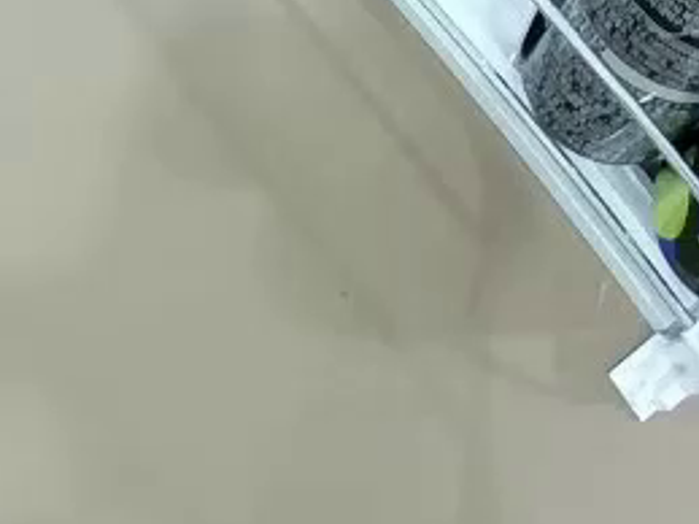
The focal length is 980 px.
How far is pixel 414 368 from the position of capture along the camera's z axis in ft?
0.869

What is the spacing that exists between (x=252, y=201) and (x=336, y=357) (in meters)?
0.049

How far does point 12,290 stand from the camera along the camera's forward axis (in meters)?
0.260

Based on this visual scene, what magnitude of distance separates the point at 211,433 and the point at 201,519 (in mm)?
24

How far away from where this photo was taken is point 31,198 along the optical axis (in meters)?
0.265

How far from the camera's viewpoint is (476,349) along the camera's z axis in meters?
0.267

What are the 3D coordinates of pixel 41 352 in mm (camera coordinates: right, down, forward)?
(-84, 25, 258)

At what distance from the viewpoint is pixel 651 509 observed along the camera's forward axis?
263 mm

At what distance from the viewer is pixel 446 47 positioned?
276mm

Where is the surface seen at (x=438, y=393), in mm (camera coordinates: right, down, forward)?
(25, 35, 264)

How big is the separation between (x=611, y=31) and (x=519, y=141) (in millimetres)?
73

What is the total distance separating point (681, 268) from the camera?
0.837 ft

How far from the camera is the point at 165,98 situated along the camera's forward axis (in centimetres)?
27.3

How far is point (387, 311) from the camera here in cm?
26.7

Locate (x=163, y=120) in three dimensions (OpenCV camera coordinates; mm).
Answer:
(-52, -41, 272)

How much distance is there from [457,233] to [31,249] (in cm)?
12.0

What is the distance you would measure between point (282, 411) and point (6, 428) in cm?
7.6

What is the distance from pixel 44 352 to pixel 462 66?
0.143m
